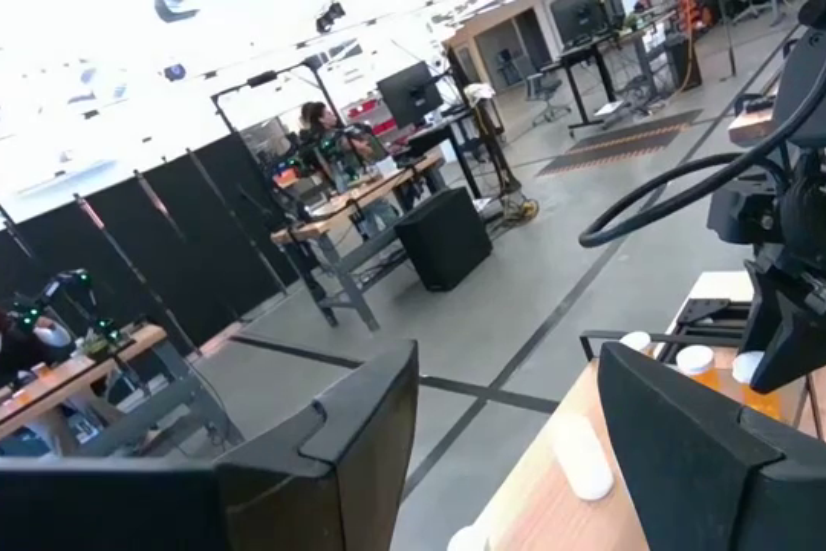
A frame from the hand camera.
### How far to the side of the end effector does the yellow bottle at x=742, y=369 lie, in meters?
0.18 m to the right

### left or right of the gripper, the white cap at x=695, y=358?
right

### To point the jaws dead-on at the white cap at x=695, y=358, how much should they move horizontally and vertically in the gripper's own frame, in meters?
0.16 m to the right, 0.13 m down

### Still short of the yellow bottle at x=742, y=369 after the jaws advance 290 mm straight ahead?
nope

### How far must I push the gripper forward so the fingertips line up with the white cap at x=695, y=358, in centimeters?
24 cm

